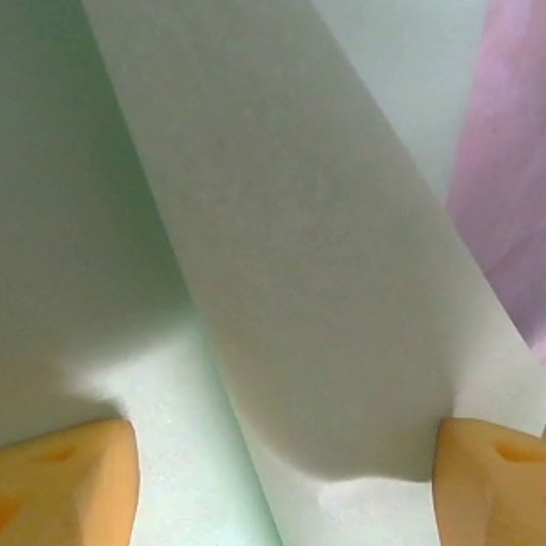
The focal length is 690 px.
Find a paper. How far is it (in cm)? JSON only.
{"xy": [353, 320], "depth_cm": 8.5}
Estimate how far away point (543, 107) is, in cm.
14.5
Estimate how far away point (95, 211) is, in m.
0.078
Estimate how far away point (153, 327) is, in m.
0.090
